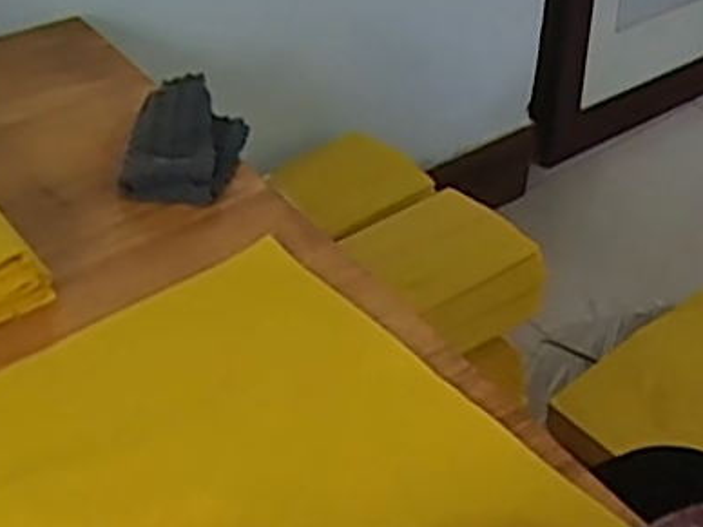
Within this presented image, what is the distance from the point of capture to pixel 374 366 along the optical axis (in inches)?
21.01

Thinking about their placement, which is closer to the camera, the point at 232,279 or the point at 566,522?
the point at 566,522

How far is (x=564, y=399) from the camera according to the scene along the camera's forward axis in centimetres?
106.7

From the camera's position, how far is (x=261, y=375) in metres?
0.52

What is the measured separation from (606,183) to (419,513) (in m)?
1.03

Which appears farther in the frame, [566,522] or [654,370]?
[654,370]

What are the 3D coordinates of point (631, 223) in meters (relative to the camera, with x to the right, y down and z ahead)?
(0.397, -0.056, 1.418)

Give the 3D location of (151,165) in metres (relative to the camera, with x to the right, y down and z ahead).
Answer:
(-0.125, -0.061, 0.636)

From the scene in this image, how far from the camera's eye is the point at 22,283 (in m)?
0.56

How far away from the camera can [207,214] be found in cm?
64.0

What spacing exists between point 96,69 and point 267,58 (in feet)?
1.50

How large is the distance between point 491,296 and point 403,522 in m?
0.46

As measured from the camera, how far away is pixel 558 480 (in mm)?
481

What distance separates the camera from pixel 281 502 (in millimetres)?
470

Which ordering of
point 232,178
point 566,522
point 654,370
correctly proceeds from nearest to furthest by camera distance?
point 566,522
point 232,178
point 654,370

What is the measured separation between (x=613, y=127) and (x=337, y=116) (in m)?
0.50

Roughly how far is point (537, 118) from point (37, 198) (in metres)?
0.85

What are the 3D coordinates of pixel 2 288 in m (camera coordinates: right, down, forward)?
(-0.187, 0.013, 0.551)

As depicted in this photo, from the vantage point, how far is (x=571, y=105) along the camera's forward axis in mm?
1441

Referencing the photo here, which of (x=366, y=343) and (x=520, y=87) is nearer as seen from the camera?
(x=366, y=343)

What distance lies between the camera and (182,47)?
1219 mm

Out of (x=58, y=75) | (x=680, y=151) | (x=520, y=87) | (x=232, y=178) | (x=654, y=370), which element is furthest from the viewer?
(x=680, y=151)

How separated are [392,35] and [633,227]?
18.90 inches
